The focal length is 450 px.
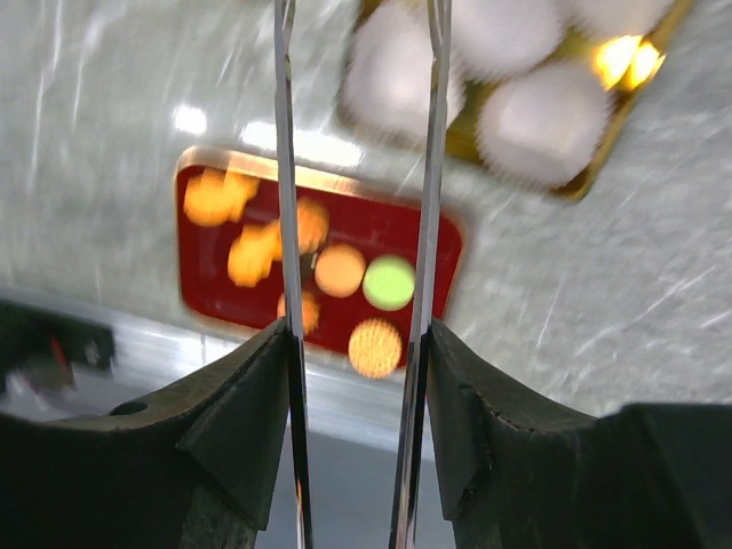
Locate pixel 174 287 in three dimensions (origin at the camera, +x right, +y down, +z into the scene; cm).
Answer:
(-19.7, 1.5, 43.9)

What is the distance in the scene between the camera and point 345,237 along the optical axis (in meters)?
0.378

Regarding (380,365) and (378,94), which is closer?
(378,94)

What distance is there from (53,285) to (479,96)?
457 millimetres

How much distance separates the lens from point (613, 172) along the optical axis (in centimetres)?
32.4

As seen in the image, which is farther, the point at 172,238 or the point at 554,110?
the point at 172,238

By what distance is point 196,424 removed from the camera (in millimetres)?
69

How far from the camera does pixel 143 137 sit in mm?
367

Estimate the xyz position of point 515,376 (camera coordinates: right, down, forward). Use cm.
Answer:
(13.4, 10.0, 42.8)

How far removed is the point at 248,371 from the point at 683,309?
391mm

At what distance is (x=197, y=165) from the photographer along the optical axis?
1.185 ft

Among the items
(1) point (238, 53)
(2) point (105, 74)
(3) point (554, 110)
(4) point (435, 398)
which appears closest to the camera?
(4) point (435, 398)

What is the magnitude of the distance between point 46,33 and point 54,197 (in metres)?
0.141

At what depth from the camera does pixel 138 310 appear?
0.462 metres

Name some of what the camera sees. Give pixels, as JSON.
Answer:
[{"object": "red rectangular tray", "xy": [440, 245]}]

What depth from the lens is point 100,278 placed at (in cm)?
44.9

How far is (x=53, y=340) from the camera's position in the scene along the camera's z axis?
49.0 cm

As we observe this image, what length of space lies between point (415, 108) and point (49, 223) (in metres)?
0.363
